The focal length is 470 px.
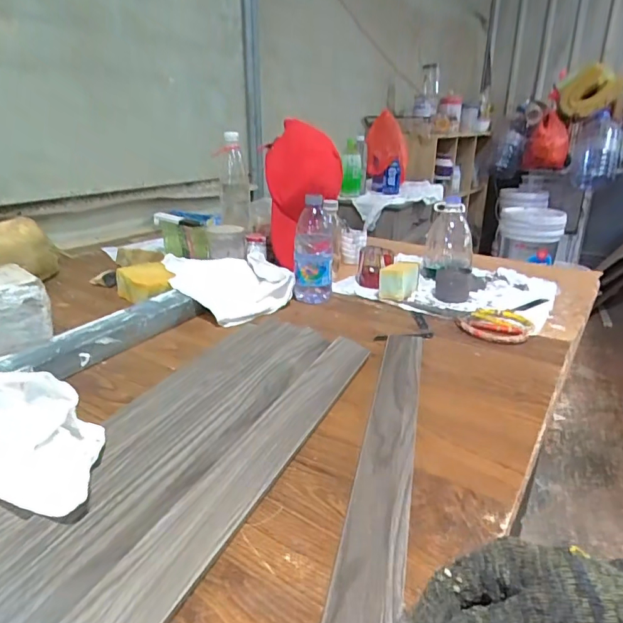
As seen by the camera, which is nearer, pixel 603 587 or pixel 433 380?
pixel 603 587

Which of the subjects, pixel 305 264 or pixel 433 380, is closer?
pixel 433 380

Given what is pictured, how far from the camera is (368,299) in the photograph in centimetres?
89.9

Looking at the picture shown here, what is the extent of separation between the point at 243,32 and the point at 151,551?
1628mm

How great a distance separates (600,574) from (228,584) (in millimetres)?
242

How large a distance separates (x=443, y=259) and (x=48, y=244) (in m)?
0.860

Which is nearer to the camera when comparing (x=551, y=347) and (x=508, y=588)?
(x=508, y=588)

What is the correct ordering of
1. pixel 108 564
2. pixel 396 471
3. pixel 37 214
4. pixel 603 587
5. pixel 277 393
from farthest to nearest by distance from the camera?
pixel 37 214
pixel 277 393
pixel 396 471
pixel 108 564
pixel 603 587

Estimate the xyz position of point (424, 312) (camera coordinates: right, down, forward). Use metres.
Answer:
(0.205, 0.002, 0.851)

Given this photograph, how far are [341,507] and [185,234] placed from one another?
837mm

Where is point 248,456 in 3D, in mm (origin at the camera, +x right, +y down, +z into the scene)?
(-59, 136, 438)

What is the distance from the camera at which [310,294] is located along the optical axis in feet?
2.905

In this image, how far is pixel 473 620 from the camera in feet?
0.857

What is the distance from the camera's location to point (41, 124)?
4.948ft

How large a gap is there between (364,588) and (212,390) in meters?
0.276

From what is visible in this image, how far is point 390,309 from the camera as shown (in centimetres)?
86.2

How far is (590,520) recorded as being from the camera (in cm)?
153.2

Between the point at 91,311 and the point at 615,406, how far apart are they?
2408 mm

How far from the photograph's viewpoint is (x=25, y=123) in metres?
1.496

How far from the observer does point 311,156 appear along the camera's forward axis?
994mm

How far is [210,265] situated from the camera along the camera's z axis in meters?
0.943

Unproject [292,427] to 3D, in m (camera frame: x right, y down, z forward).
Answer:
(-0.019, 0.121, 0.484)

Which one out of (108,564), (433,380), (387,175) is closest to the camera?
(108,564)
